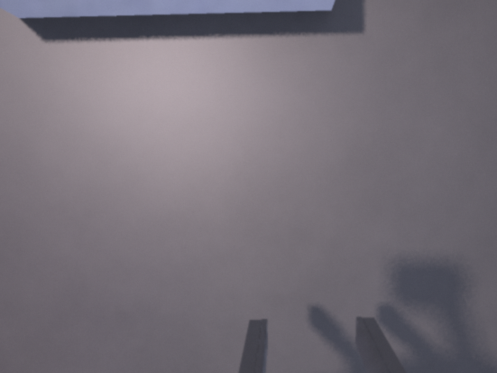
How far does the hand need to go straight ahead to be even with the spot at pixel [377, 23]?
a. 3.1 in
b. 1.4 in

a.

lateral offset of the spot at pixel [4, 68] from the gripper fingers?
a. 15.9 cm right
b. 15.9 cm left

b.

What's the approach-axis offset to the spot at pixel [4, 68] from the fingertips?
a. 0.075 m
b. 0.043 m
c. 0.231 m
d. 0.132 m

a.

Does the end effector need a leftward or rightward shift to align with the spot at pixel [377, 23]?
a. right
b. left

a.

